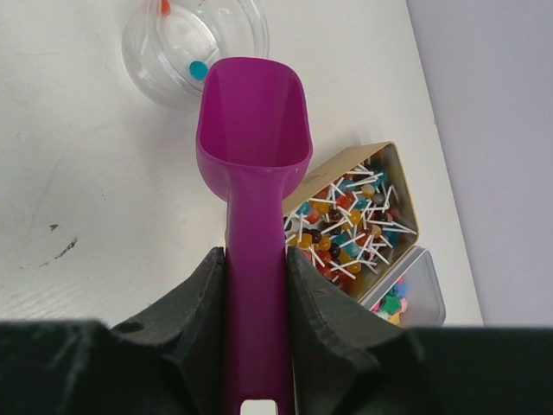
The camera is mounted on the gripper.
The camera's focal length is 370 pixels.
farther target (the gold tin at (x=352, y=216), the magenta scoop at (x=254, y=130)): the gold tin
nearest to cam (the spot at (x=98, y=181)|the spot at (x=478, y=67)): the spot at (x=98, y=181)
the spot at (x=79, y=89) depth: 9 inches
